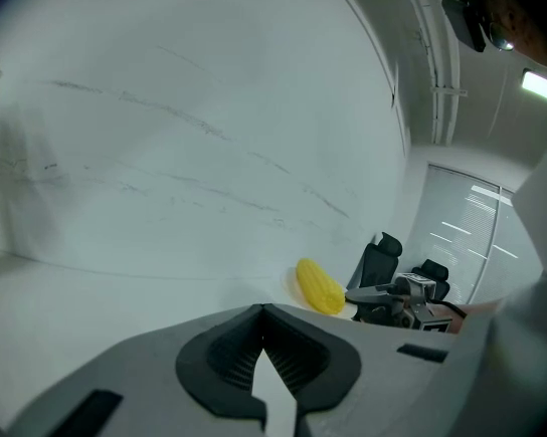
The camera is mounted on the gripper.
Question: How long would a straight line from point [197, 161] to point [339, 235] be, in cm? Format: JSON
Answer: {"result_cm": 71.5}

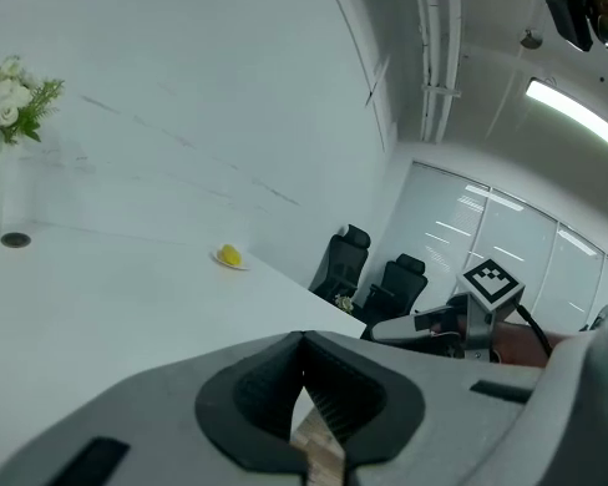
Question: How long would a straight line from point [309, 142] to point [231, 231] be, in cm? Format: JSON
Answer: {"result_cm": 62.2}

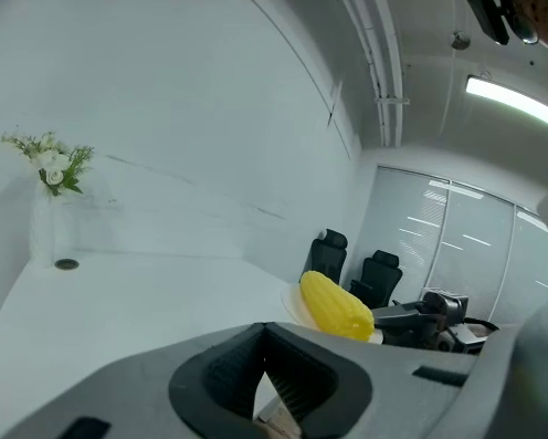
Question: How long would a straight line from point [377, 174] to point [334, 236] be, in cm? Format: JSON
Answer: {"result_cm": 144.9}

